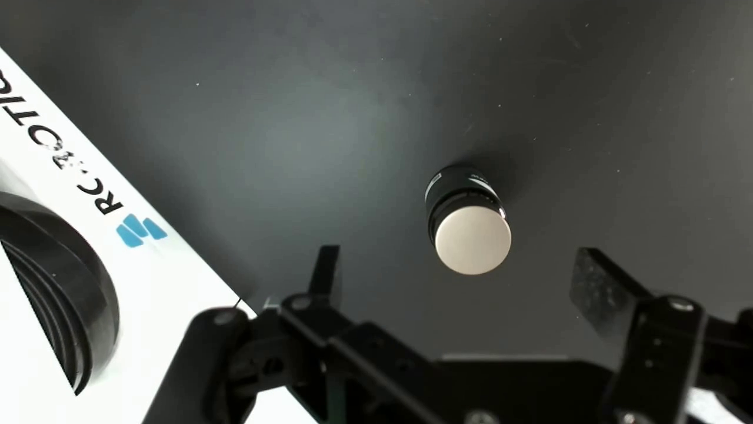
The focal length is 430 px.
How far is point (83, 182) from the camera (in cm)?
40.8
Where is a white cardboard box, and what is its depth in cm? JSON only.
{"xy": [170, 271], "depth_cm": 43.2}
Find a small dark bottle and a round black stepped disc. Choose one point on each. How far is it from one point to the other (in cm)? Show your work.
Small dark bottle: pixel (468, 222), depth: about 30.8 cm
Round black stepped disc: pixel (88, 300), depth: about 34.4 cm
Difference in the image plane: about 30.2 cm
Depth difference = 34.4 - 30.8 = 3.6 cm
Straight-line distance = sqrt(difference in the image plane^2 + depth difference^2) = sqrt(30.2^2 + 3.6^2) = 30.4 cm
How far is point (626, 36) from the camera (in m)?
0.368
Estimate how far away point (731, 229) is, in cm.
41.6
